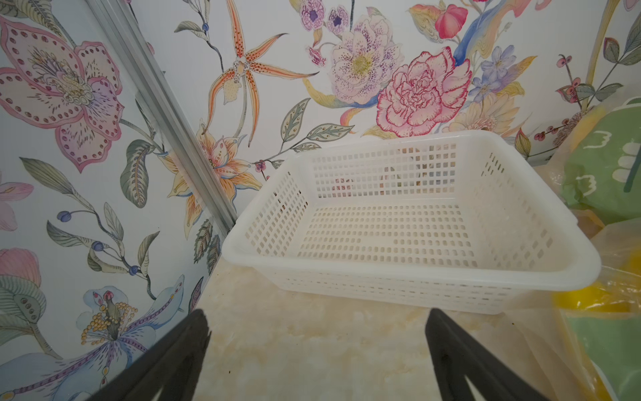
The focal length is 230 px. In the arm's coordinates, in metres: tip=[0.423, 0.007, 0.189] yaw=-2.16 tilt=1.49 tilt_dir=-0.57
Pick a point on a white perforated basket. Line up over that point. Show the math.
White perforated basket: at (430, 220)
Where the gripper would land: below the picture
Error right in the picture ≈ 0.147 m
Error up in the picture ≈ 0.233 m
Picture right, in the arm's axes = (cos(yaw), sin(yaw)) = (cos(-2.16), sin(-2.16)) = (-0.556, -0.831)
Picture up, in the arm's axes = (-sin(yaw), cos(yaw)) = (0.831, -0.556)
Move = error right × picture right + error up × picture up = 0.147 × (-0.556, -0.831) + 0.233 × (0.831, -0.556) = (0.112, -0.252) m
New position = tip + move = (0.423, 0.007) + (0.112, -0.252) = (0.535, -0.245) m
Length of the move = √(0.112² + (-0.252)²) = 0.276 m
Lined up to begin with (within 0.02 m)? 0.276 ≥ 0.02, so no
